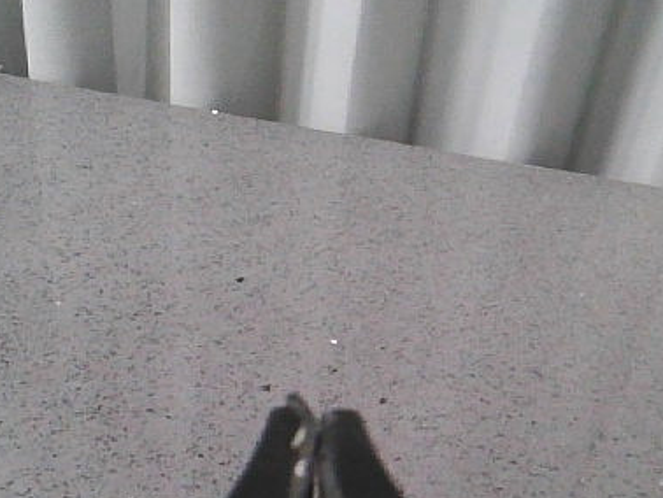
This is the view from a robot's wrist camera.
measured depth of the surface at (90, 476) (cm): 38.4
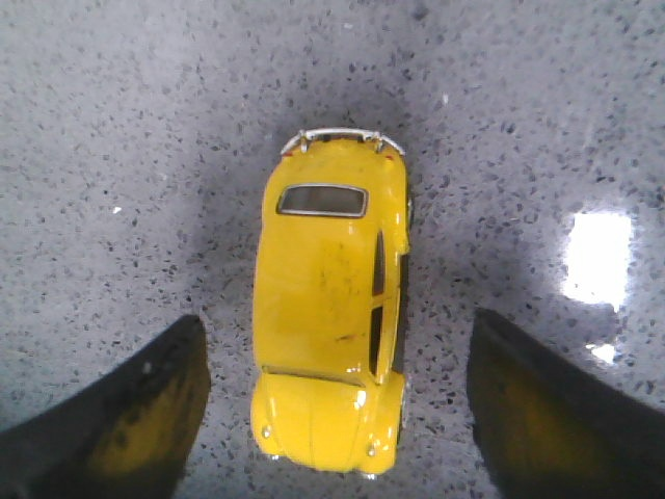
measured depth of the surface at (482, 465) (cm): 10.0
